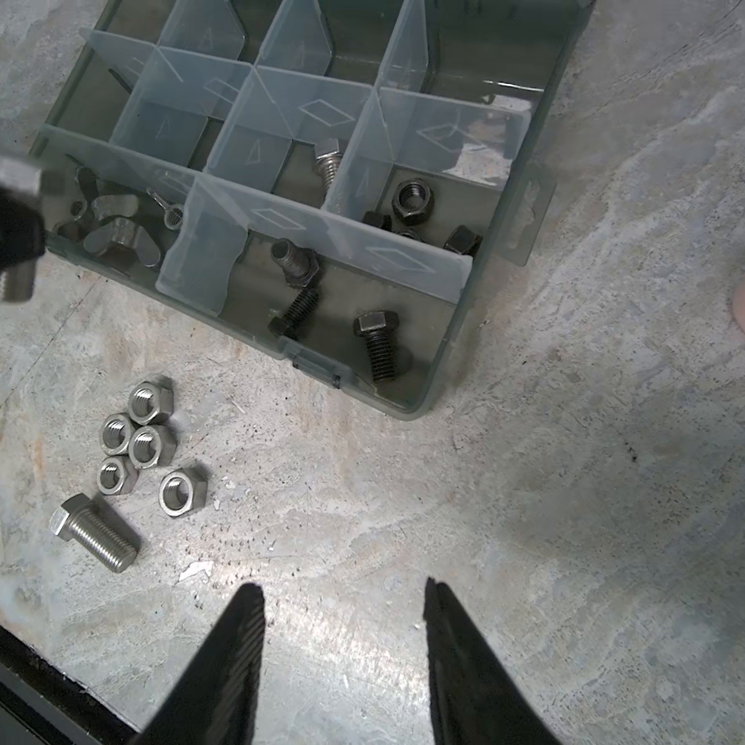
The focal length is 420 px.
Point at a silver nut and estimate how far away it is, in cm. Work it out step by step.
Position in the image: (151, 446)
Opposite edges: (128, 450), (176, 442)
Size in pixels = sqrt((176 - 128)^2 + (450 - 442)^2) = 49 px
Actual size ≈ 3.0 cm
Depth = focal length * actual size / size in pixels = 420 * 3.0 / 49 = 25.7 cm
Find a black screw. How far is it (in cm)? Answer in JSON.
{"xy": [375, 327], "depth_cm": 21.2}
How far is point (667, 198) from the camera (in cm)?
21.0
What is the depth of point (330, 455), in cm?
23.0
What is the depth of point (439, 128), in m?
0.20
